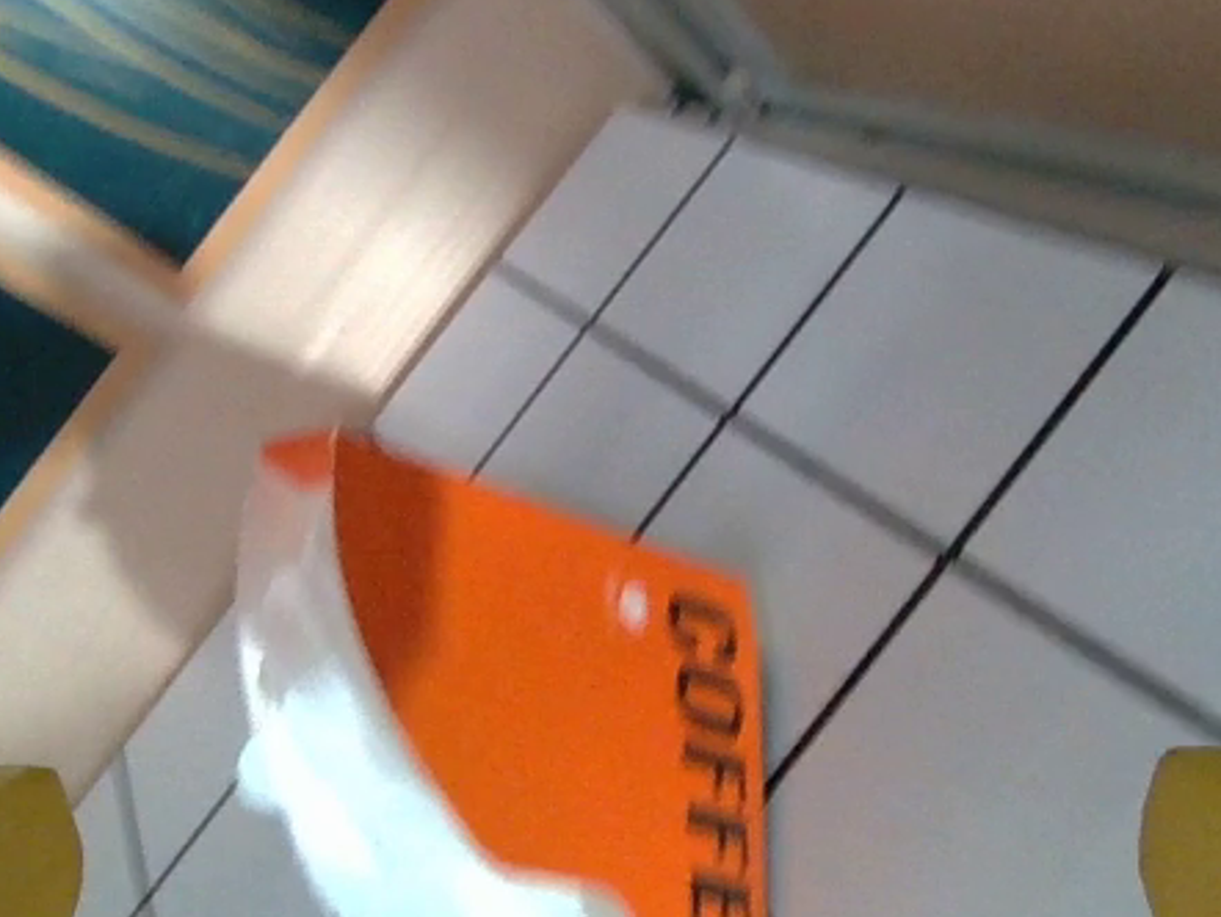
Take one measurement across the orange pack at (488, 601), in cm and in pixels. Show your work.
Physical span ≈ 15.0 cm
Edges: (317, 434), (765, 870)
Span in pixels = √((765 − 317)² + (870 − 434)²) = 625 px
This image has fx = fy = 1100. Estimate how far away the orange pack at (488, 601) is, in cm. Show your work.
Distance = focal length × physical span ÷ span in pixels = 1100 × 15.0 ÷ 625 = 26.4 cm
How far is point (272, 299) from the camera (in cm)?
49.1
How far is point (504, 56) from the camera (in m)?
0.500
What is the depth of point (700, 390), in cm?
37.9
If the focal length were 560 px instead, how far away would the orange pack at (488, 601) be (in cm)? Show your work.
Distance = focal length × physical span ÷ span in pixels = 560 × 15.0 ÷ 625 = 13.4 cm
